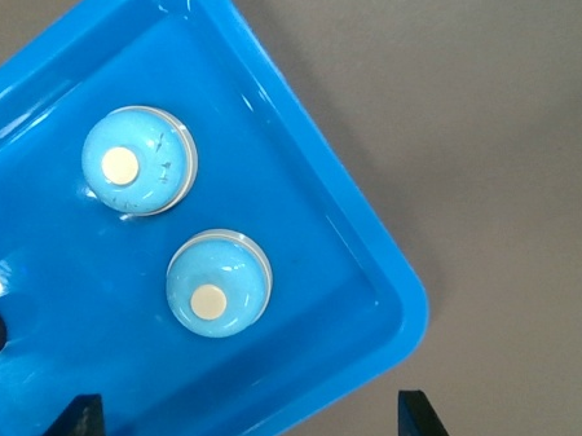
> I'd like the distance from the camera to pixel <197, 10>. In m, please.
about 0.271m
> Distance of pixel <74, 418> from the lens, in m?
about 0.130m
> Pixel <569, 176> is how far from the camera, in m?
about 0.302m
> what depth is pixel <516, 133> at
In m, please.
about 0.299m
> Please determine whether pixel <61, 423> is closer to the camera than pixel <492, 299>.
yes
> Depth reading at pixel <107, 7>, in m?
about 0.259m
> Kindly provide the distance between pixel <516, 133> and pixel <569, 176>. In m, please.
about 0.042m
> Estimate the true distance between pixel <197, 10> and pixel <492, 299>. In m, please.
about 0.246m
